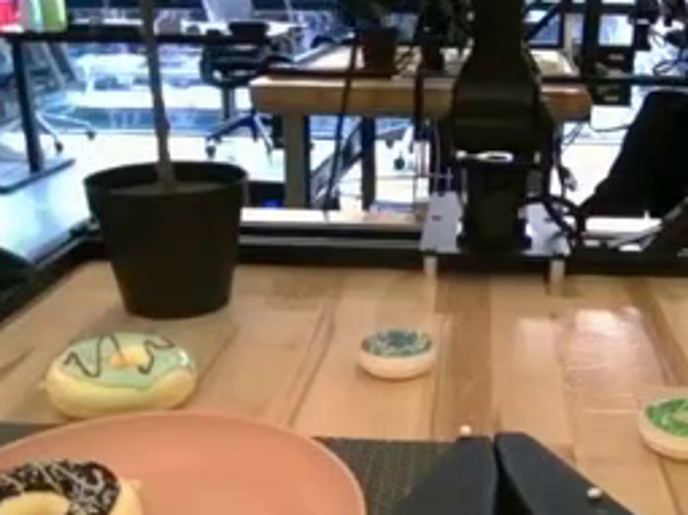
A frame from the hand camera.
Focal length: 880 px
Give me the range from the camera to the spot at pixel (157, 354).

Approximately 52.1 cm

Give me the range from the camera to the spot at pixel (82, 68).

Approximately 456.2 cm

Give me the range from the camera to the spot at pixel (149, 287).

Approximately 66.0 cm

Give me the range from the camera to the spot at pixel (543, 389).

Approximately 52.6 cm

